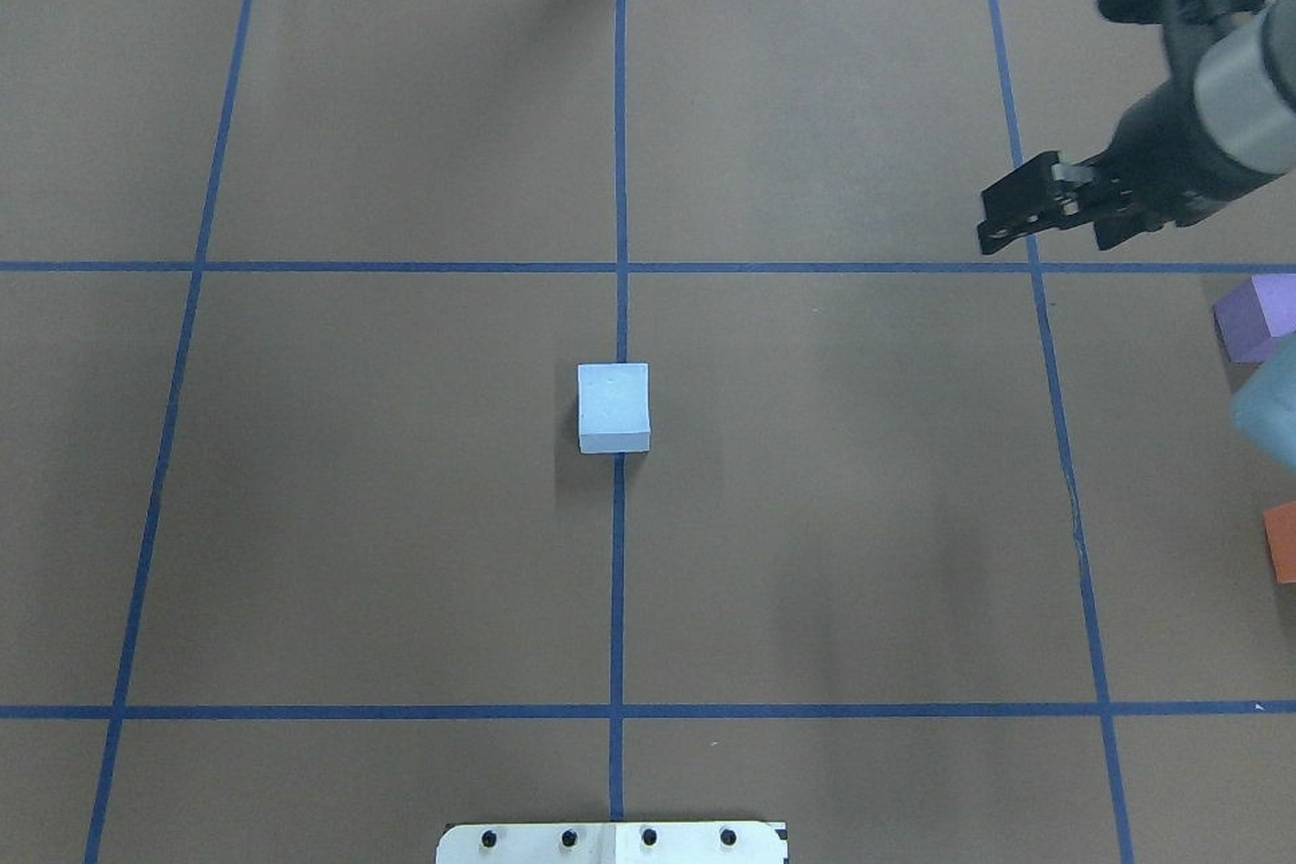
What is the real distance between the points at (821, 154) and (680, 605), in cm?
46.8
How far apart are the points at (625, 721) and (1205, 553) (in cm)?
51.6
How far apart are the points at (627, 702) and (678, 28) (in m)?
0.68
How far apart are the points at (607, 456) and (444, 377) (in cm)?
16.8
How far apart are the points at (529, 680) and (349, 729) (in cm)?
14.7
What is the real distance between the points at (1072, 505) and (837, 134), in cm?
42.3
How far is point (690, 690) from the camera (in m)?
0.77
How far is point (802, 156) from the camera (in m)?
0.94
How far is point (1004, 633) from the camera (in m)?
0.79
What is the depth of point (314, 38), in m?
0.99
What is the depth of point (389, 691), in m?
0.76
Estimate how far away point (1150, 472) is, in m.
0.83
